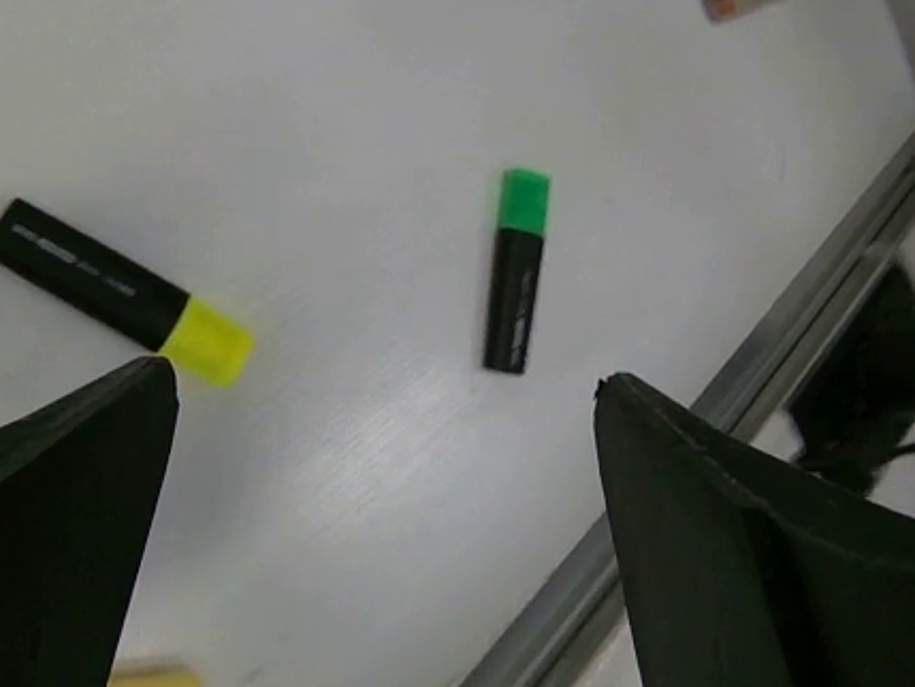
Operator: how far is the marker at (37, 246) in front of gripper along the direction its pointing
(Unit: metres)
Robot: about 0.118 metres
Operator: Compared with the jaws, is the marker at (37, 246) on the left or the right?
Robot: left
